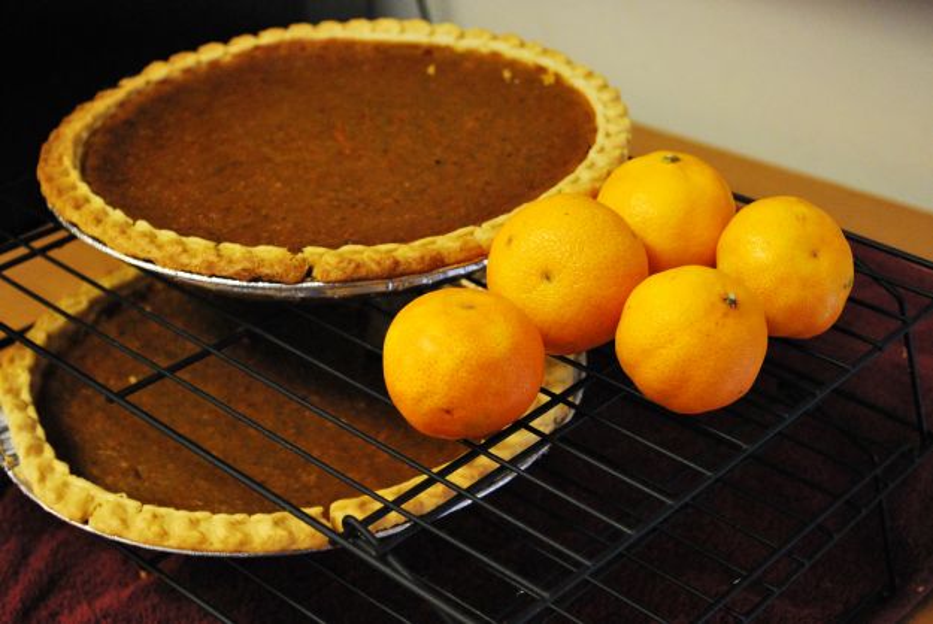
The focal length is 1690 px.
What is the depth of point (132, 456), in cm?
70.8
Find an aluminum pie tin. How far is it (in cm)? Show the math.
Pixel: (279, 287)
Opposite edges: (61, 224), (479, 269)
Span in pixels = √((479 - 61)² + (269 - 224)²) = 420 px
Physical span ≈ 16.7 cm
Depth = focal length · physical span / span in pixels = 1690 · 16.7 / 420 = 67.2 cm
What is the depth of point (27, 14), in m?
0.890
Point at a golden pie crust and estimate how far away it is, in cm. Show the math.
Pixel: (315, 257)
Opposite edges: (51, 203), (629, 123)
Span in pixels = √((629 - 51)² + (203 - 123)²) = 584 px
Physical span ≈ 24.5 cm
Depth = focal length · physical span / span in pixels = 1690 · 24.5 / 584 = 70.9 cm
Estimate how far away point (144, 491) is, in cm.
68.5
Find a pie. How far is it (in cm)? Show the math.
Pixel: (333, 150)
Opposite edges: (42, 181), (629, 123)
Span in pixels = √((629 - 42)² + (181 - 123)²) = 590 px
Physical span ≈ 26.7 cm
Depth = focal length · physical span / span in pixels = 1690 · 26.7 / 590 = 76.5 cm
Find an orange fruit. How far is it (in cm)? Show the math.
Pixel: (462, 363)
Opposite edges: (382, 360), (544, 364)
Span in pixels = √((544 - 382)² + (364 - 360)²) = 162 px
Physical span ≈ 5.5 cm
Depth = focal length · physical span / span in pixels = 1690 · 5.5 / 162 = 57.4 cm
